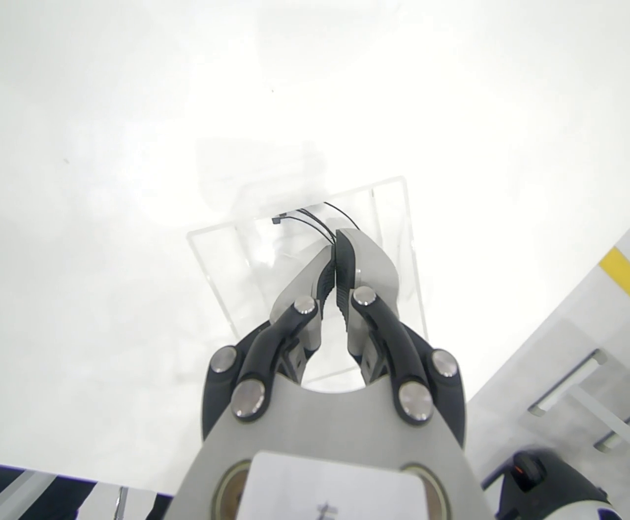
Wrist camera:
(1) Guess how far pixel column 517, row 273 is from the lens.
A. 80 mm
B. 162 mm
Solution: B
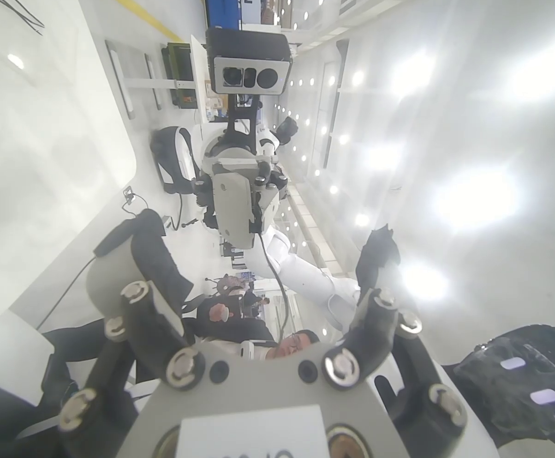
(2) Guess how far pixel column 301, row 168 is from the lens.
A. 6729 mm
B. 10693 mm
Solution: A
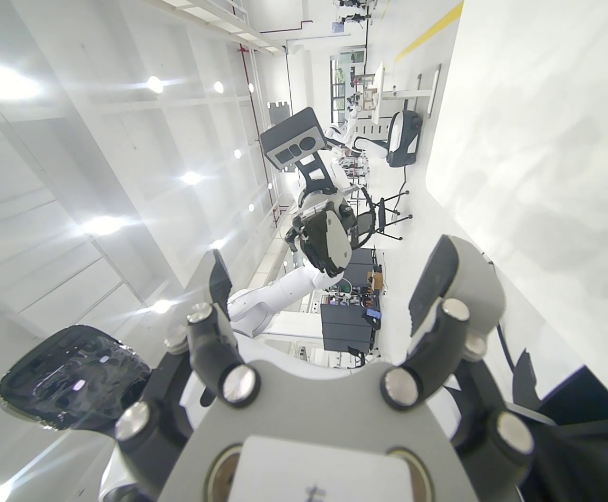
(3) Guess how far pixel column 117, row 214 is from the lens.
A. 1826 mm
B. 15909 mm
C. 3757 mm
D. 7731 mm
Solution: C
